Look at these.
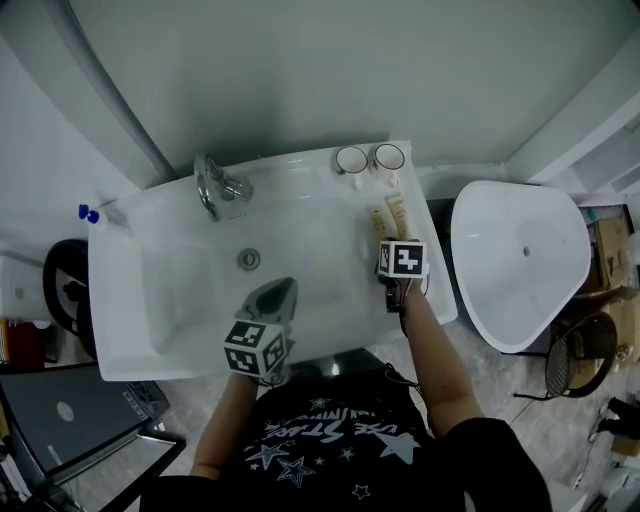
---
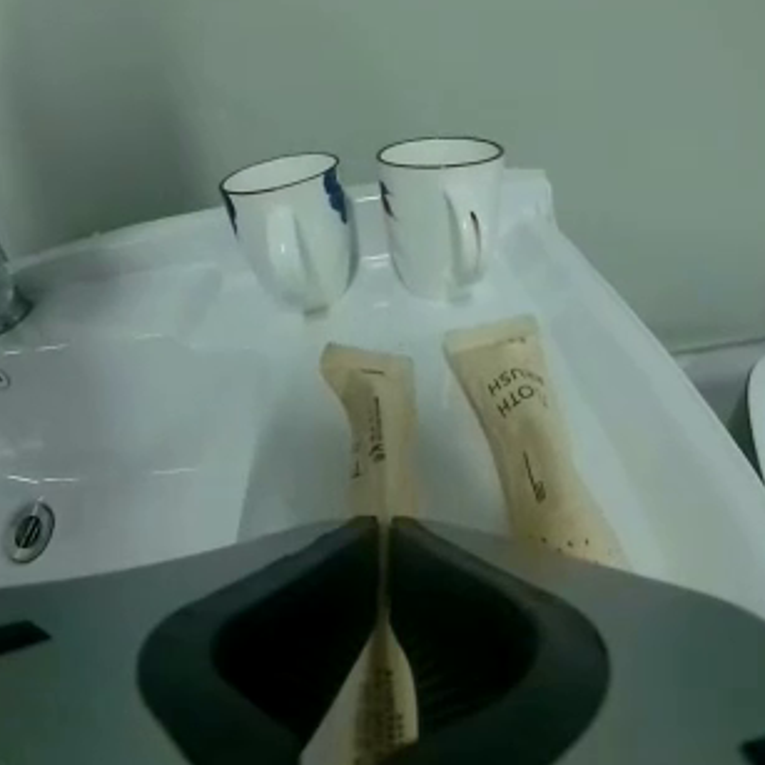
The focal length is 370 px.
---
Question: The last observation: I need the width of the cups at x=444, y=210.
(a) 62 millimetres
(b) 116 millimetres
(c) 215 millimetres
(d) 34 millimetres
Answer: a

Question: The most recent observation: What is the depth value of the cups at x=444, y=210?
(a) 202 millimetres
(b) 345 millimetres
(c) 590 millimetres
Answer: a

